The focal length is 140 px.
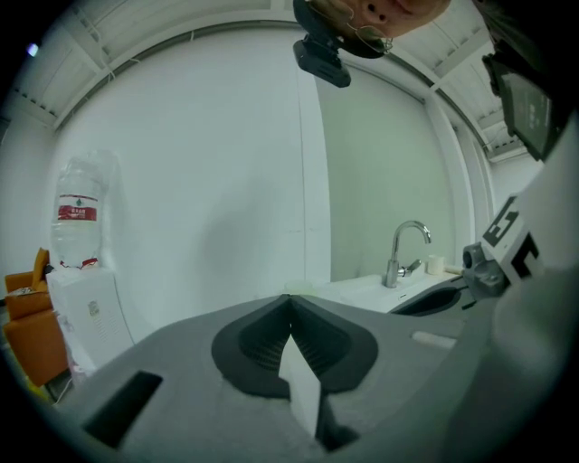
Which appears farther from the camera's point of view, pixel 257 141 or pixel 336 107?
pixel 336 107

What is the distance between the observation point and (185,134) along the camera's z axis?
1.368ft

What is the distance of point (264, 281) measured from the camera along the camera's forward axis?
1.429 feet

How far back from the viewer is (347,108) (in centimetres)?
76.2

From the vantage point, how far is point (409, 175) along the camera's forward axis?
83.2 centimetres

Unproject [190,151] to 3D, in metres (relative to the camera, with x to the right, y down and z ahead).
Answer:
(-0.387, -0.306, 0.419)

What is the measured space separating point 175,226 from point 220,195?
0.661 ft

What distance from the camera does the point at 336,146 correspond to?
733 millimetres

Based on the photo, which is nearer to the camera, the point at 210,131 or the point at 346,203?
the point at 210,131

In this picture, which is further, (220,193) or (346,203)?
(346,203)

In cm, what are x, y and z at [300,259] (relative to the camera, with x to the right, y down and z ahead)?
(3.7, 9.9, 45.5)

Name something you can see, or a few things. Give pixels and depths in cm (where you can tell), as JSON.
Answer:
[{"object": "faucet", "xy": [392, 272], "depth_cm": 45.0}, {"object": "water bottle", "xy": [80, 212]}, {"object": "white cabinet", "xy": [85, 311]}]

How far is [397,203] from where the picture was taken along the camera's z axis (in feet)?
2.609

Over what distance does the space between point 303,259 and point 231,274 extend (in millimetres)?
250

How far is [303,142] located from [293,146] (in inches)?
1.92

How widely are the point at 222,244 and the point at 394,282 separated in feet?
2.172

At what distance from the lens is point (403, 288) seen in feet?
1.408

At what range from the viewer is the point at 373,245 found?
73.7cm
